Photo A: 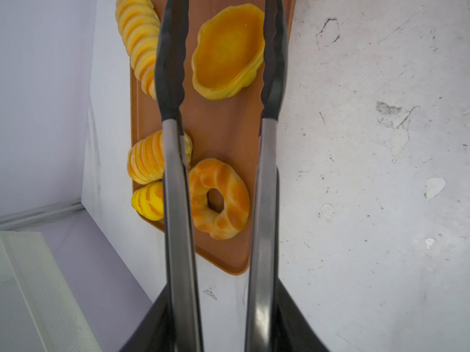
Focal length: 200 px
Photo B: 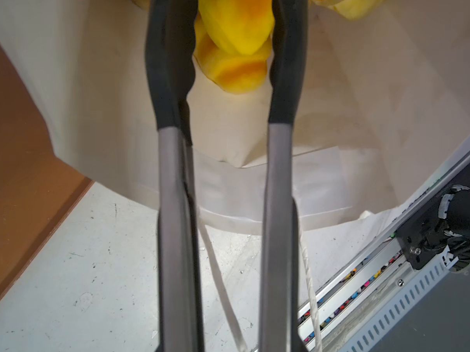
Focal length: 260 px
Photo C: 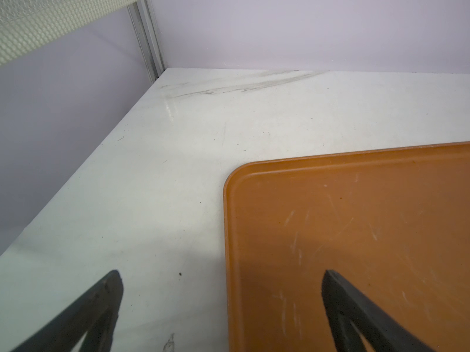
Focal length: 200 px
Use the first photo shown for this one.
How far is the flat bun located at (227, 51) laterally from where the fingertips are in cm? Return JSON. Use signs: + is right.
{"right_cm": 0.6}
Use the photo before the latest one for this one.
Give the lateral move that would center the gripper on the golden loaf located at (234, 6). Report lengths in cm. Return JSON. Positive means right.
{"right_cm": 0.3}
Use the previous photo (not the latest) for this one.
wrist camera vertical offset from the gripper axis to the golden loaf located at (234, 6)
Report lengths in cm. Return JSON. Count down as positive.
{"down_cm": -10.9}
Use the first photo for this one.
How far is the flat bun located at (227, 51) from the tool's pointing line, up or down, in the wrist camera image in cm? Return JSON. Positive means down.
{"down_cm": -10.1}
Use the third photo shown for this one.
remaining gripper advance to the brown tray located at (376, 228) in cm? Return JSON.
{"result_cm": 6.1}
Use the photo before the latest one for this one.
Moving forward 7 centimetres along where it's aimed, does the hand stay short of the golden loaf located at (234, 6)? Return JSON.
{"result": true}
